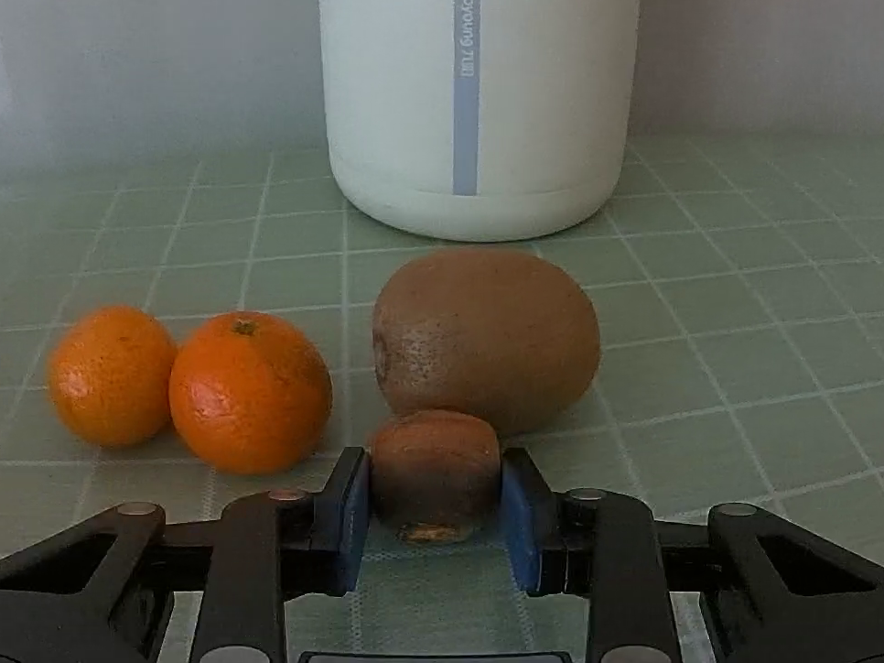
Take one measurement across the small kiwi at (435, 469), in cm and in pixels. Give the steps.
Real span ~ 2.6 cm
Edges: (435, 410), (435, 540)
Span in pixels = 540 - 410 = 130 px
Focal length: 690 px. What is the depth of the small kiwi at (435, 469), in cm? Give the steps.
Distance from the camera = focal length * real span / span in pixels = 690 * 2.6 / 130 = 13.8 cm
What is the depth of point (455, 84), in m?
0.23
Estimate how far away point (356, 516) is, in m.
0.11
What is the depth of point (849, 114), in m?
0.38
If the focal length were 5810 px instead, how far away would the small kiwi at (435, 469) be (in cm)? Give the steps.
Distance from the camera = focal length * real span / span in pixels = 5810 * 2.6 / 130 = 116.2 cm
